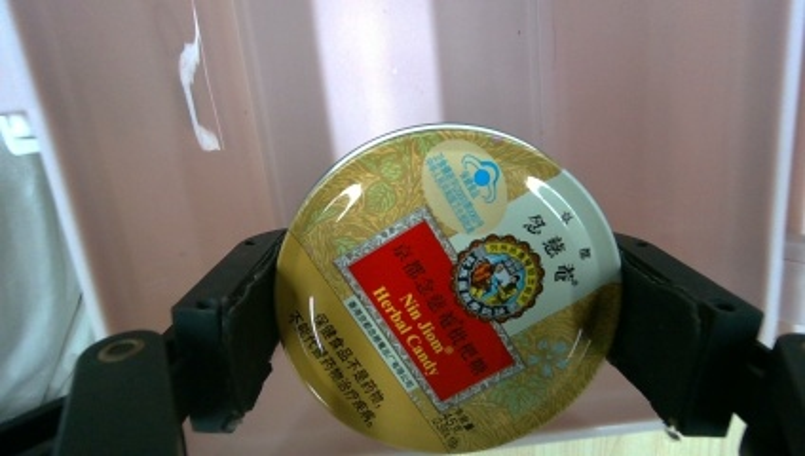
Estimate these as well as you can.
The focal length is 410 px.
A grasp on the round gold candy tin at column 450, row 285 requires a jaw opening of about 5.9 centimeters.
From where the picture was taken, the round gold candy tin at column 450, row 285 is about 6.8 centimeters away.
